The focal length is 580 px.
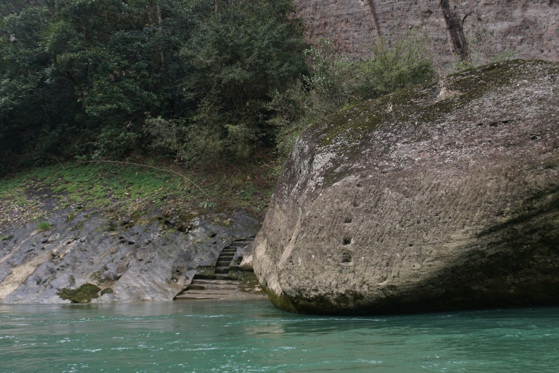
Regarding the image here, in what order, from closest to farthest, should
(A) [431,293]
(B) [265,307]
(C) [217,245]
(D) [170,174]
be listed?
(A) [431,293], (B) [265,307], (C) [217,245], (D) [170,174]

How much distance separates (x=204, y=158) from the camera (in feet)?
52.3

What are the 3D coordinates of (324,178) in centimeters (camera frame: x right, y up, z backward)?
(59, 10, -751)

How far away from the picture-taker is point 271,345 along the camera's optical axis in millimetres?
5083

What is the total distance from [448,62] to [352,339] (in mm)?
10877

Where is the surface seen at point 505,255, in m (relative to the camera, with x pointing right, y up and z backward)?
(2.52, -0.77, -6.42)

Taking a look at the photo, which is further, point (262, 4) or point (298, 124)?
point (262, 4)

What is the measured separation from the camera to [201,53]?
1630cm

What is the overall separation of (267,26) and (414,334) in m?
13.3

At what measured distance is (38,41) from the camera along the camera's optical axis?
18.0m

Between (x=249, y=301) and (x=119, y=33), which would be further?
(x=119, y=33)

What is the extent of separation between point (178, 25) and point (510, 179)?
13.9 m

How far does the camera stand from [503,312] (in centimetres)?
646

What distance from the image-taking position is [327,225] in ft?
23.3

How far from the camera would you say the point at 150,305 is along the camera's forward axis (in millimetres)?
10555

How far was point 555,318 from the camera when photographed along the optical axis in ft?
18.8

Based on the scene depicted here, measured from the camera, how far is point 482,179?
6.34 meters

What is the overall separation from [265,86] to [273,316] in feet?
34.8

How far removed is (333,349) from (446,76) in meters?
4.83

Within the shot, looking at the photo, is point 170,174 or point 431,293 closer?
point 431,293

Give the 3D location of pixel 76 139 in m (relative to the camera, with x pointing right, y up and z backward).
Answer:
(-6.33, 1.50, -18.31)

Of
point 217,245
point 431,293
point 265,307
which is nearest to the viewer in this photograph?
point 431,293

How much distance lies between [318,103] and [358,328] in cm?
878
